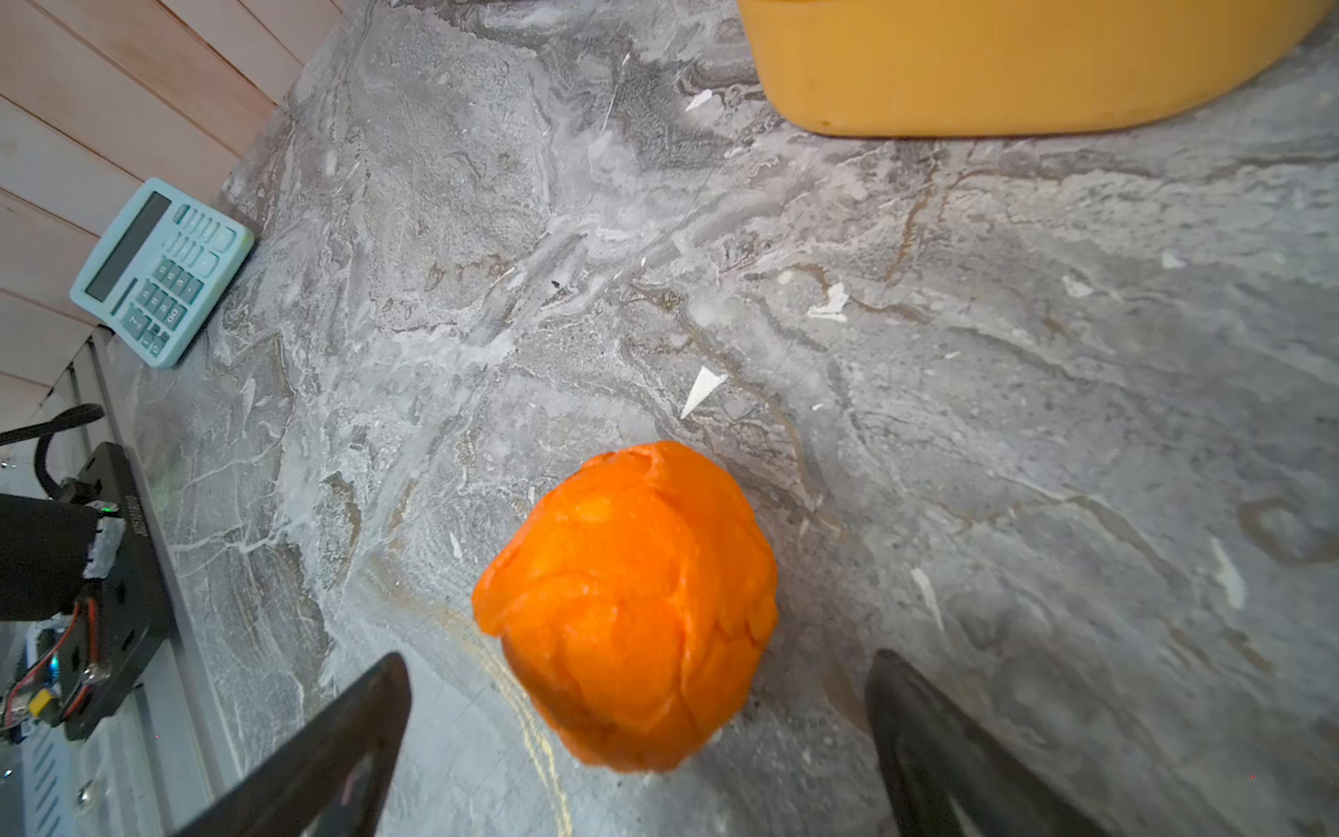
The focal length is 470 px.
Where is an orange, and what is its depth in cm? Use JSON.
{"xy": [629, 608], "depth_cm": 8.3}
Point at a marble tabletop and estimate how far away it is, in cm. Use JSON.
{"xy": [1016, 364], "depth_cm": 12.4}
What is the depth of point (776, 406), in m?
0.15
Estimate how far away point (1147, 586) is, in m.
0.10
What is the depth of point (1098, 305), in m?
0.12
